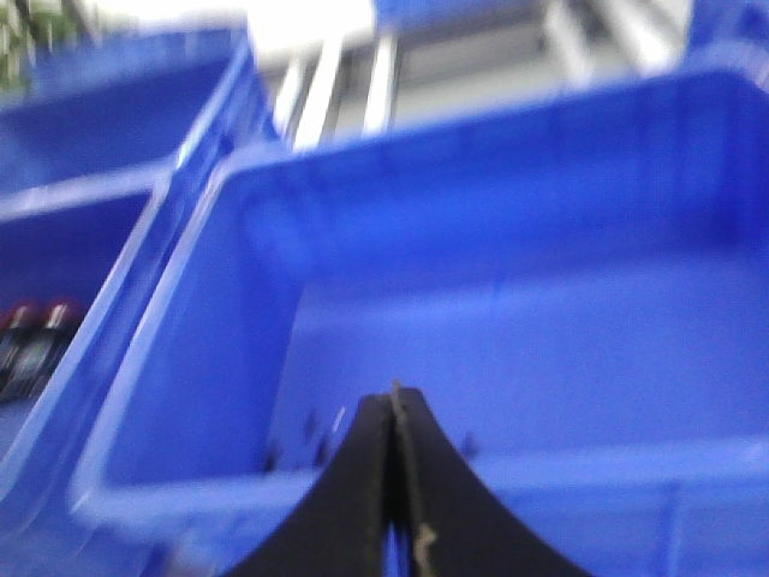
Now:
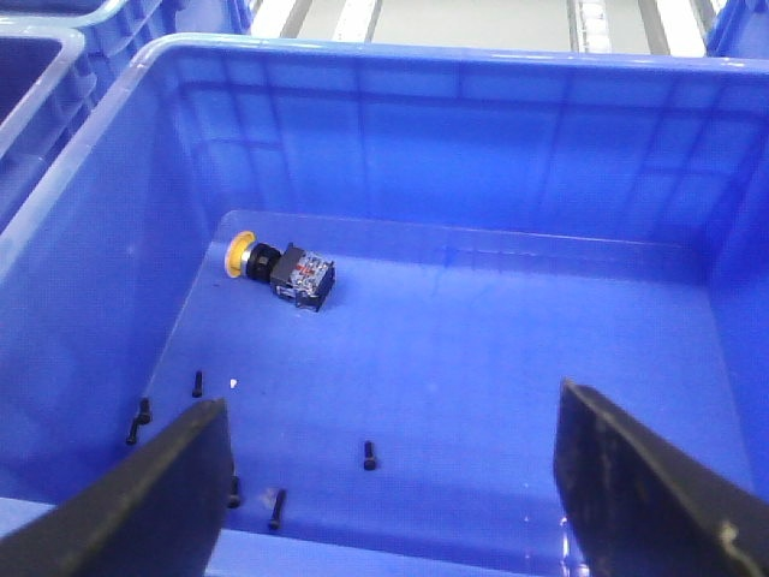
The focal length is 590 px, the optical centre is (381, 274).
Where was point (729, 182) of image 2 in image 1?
[725, 155]
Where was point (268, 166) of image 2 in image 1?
[327, 244]
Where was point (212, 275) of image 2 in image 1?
[299, 346]
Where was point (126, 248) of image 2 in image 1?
[229, 326]
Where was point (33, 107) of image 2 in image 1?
[142, 234]
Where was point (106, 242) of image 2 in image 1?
[213, 322]
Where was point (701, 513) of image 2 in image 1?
on the gripper
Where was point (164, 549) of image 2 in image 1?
on the gripper
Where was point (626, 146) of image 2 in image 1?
[623, 148]
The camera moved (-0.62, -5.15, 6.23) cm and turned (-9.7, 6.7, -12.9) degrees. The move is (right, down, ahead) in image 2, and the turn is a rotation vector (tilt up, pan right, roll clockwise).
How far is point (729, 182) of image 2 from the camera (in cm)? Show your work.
In image 1: (725, 155)
Lens distortion: small
Without the rotation = (725, 155) rotated by (9.7, -6.7, 12.9) degrees = (677, 130)
Parallax in x = 677 - 729 = -52 px
Pixels from centre = 677 - 381 = 296 px
Depth = (focal length × move right - pixels from centre × move ahead) / parallax = (590 × (-0.62) - 296 × 6.23) / (-52) = (-365.8 - 1844.08) / (-52) = -2209.88 / (-52) = 42.5 cm
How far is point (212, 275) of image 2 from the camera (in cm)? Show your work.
In image 1: (299, 346)
Lens distortion: small
Without the rotation = (299, 346) rotated by (9.7, -6.7, 12.9) degrees = (225, 219)
Parallax in y = 219 - 275 = -56 px
Pixels from centre = 219 - 274 = -55 px
Depth = (focal length × move down - pixels from centre × move ahead) / parallax = (590 × (-5.15) - (-55) × 6.23) / (-56) = (-3038.5 - (-342.65)) / (-56) = -2695.85 / (-56) = 48.1 cm
